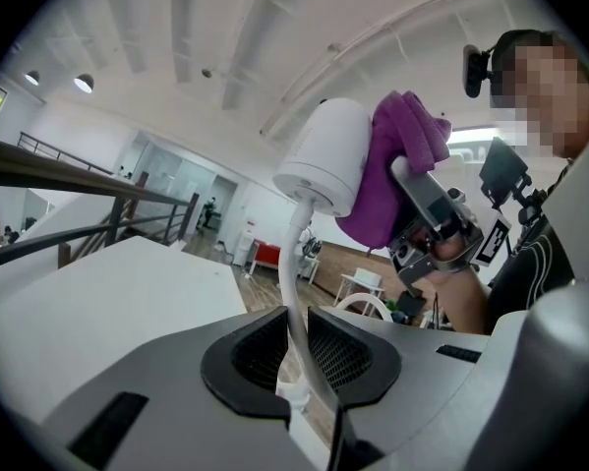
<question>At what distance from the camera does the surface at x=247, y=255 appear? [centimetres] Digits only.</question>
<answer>371.9</answer>
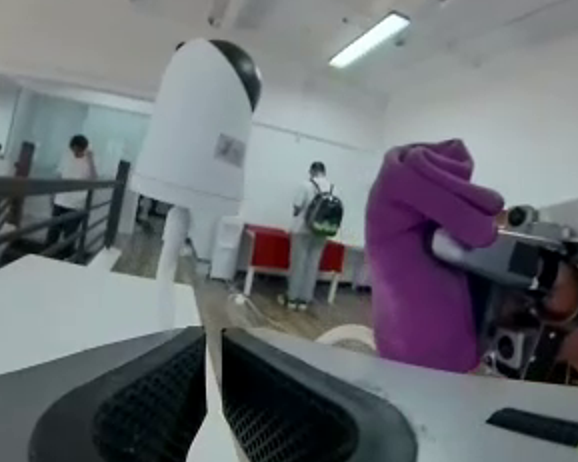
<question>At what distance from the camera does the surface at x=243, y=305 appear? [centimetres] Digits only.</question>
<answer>320.9</answer>
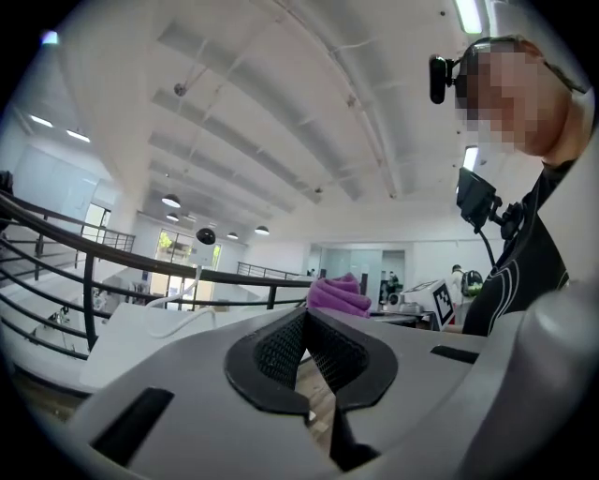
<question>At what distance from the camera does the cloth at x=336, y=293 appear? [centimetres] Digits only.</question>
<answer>15.1</answer>
